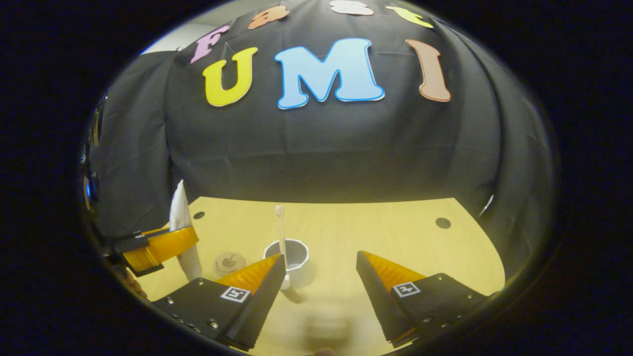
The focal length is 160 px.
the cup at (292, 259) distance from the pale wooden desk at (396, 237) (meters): 0.261
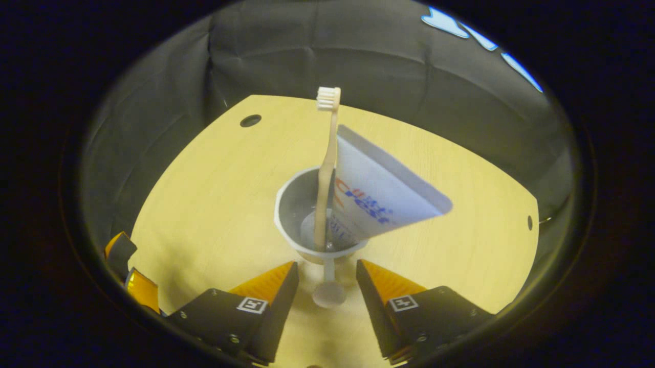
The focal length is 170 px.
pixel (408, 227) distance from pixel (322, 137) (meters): 0.261
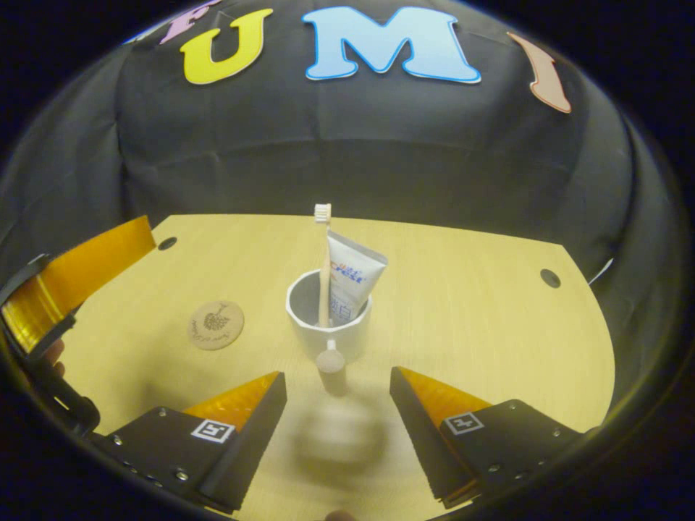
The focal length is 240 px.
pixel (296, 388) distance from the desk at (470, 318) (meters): 0.252
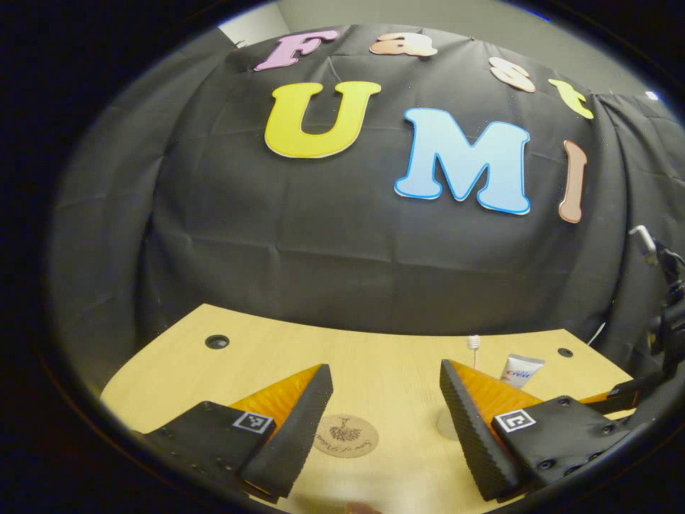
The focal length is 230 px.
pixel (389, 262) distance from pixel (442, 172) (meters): 0.341
